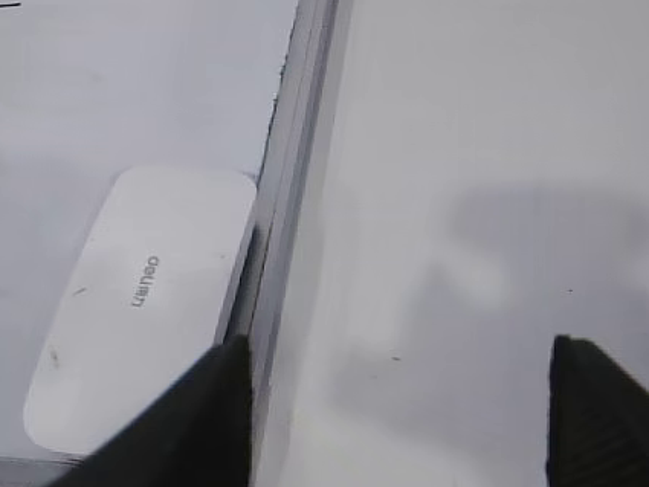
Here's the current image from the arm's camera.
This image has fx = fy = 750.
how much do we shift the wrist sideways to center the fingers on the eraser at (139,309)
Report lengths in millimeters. 97mm to the left
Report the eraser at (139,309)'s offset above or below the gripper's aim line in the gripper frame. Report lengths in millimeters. 74mm down
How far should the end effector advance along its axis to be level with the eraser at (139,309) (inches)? 6.1in
